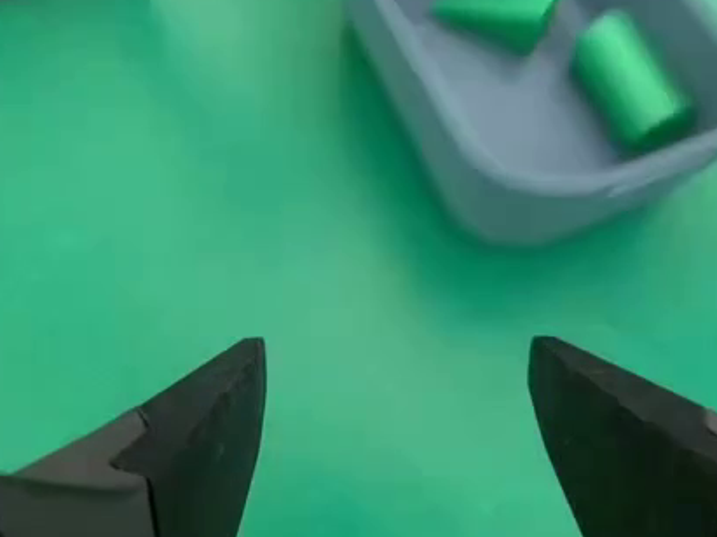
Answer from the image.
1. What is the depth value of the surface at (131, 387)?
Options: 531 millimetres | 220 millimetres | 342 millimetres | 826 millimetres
220 millimetres
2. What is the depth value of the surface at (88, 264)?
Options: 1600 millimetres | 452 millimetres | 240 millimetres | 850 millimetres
240 millimetres
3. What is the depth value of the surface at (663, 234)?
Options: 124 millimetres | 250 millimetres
250 millimetres
